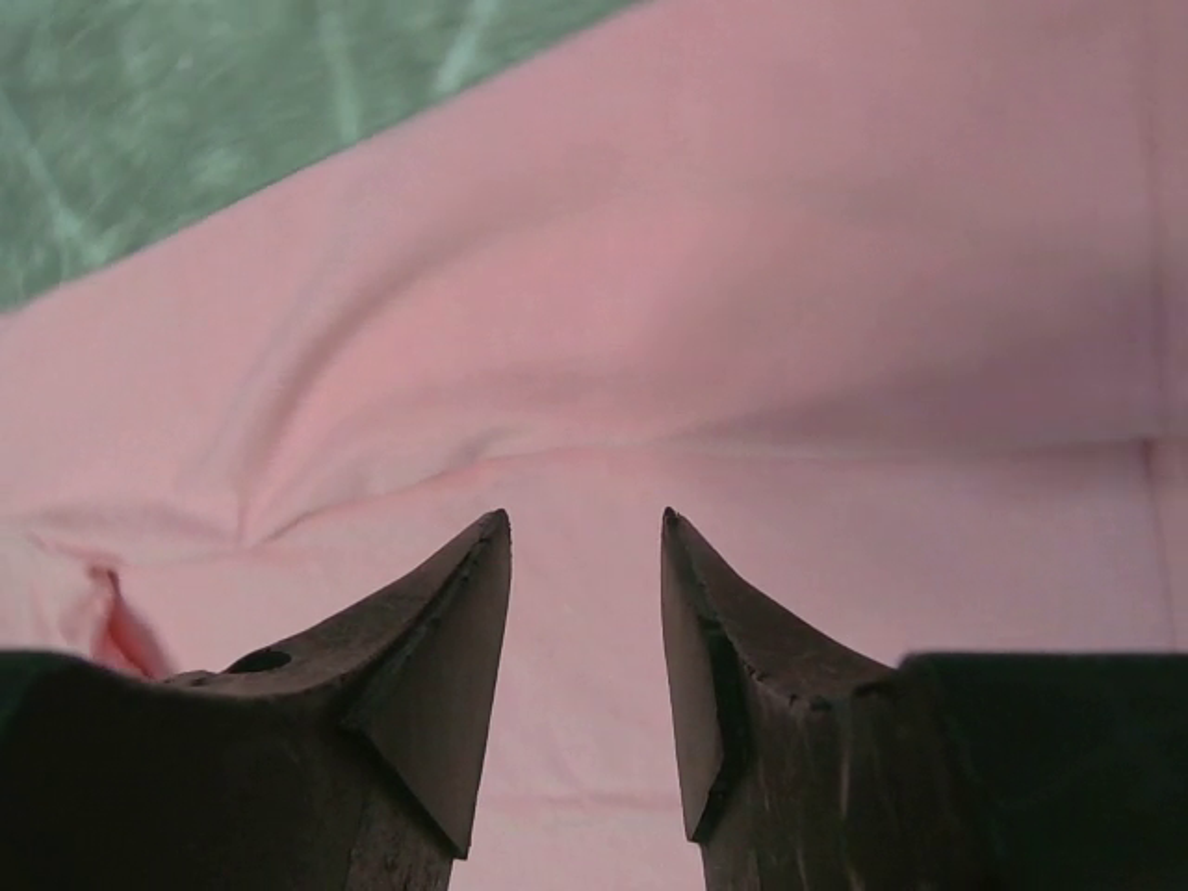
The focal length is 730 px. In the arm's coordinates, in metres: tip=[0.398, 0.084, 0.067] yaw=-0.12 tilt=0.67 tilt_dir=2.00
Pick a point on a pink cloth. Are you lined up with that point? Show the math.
Pink cloth: pixel (819, 277)
Spot straight below the gripper: (660, 458)
Gap right in the image ≈ 0.037 m
Gap up in the image ≈ 0.048 m
Image right, in the arm's axes = (cos(yaw), sin(yaw)) = (cos(-0.12), sin(-0.12)) = (0.993, -0.120)
Image up, in the arm's axes = (-sin(yaw), cos(yaw)) = (0.120, 0.993)
Move = gap right × image right + gap up × image up = 0.037 × (0.993, -0.120) + 0.048 × (0.120, 0.993) = (0.043, 0.043) m
Goal = tip + move = (0.398, 0.084) + (0.043, 0.043) = (0.441, 0.127) m
Distance to move = √(0.043² + 0.043²) = 0.061 m
Lined up (within 0.02 m)? 0.061 ≥ 0.02, so no
